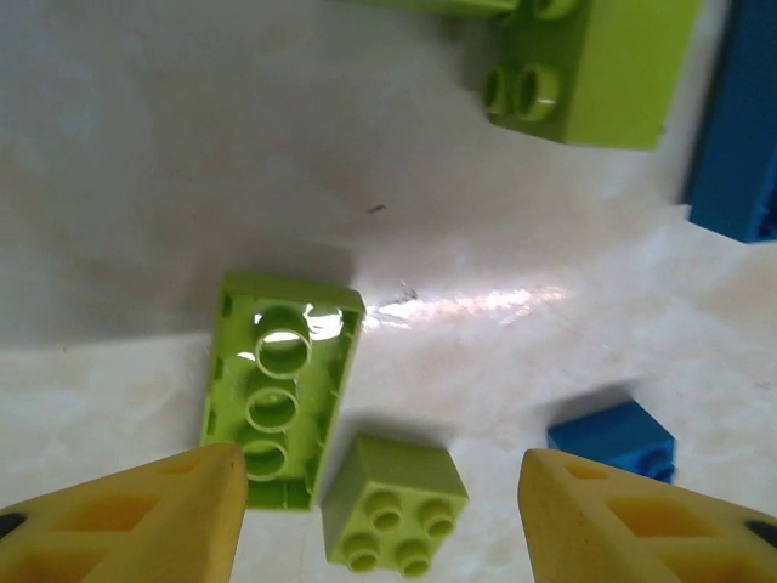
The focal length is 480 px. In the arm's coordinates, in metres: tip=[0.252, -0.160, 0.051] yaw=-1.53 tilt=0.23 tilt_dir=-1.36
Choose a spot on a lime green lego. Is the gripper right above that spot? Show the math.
Lime green lego: at (287, 334)
Going straight down, the gripper lands at: (351, 364)
Gap right in the image ~ -0.016 m
Gap up in the image ~ 0.017 m
Image right, in the arm's axes = (cos(yaw), sin(yaw)) = (cos(-1.53), sin(-1.53)) = (0.041, -0.999)
Image up, in the arm's axes = (-sin(yaw), cos(yaw)) = (0.999, 0.041)
Move = gap right * image right + gap up * image up = -0.016 * (0.041, -0.999) + 0.017 * (0.999, 0.041) = (0.016, 0.017) m
Goal = tip + move = (0.252, -0.160) + (0.016, 0.017) = (0.268, -0.143) m
Length of the move = sqrt(0.016**2 + 0.017**2) = 0.023 m
Lined up (within 0.02 m)? 0.023 >= 0.02, so no
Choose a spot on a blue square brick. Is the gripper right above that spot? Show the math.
Blue square brick: at (622, 437)
Going straight down, the gripper lands at: (351, 364)
Gap right in the image ~ 0.080 m
Gap up in the image ~ -0.028 m
Image right, in the arm's axes = (cos(yaw), sin(yaw)) = (cos(-1.53), sin(-1.53)) = (0.041, -0.999)
Image up, in the arm's axes = (-sin(yaw), cos(yaw)) = (0.999, 0.041)
Move = gap right * image right + gap up * image up = 0.080 * (0.041, -0.999) + (-0.028) * (0.999, 0.041) = (-0.025, -0.081) m
Goal = tip + move = (0.252, -0.160) + (-0.025, -0.081) = (0.227, -0.241) m
Length of the move = sqrt((-0.025)**2 + (-0.081)**2) = 0.085 m
Lined up (within 0.02 m)? 0.085 >= 0.02, so no
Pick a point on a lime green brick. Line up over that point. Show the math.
Lime green brick: at (586, 73)
Going straight down, the gripper lands at: (351, 364)
Gap right in the image ~ 0.035 m
Gap up in the image ~ 0.072 m
Image right, in the arm's axes = (cos(yaw), sin(yaw)) = (cos(-1.53), sin(-1.53)) = (0.041, -0.999)
Image up, in the arm's axes = (-sin(yaw), cos(yaw)) = (0.999, 0.041)
Move = gap right * image right + gap up * image up = 0.035 * (0.041, -0.999) + 0.072 * (0.999, 0.041) = (0.073, -0.032) m
Goal = tip + move = (0.252, -0.160) + (0.073, -0.032) = (0.325, -0.192) m
Length of the move = sqrt(0.073**2 + (-0.032)**2) = 0.080 m
Lined up before moving (within 0.02 m)? 0.080 >= 0.02, so no
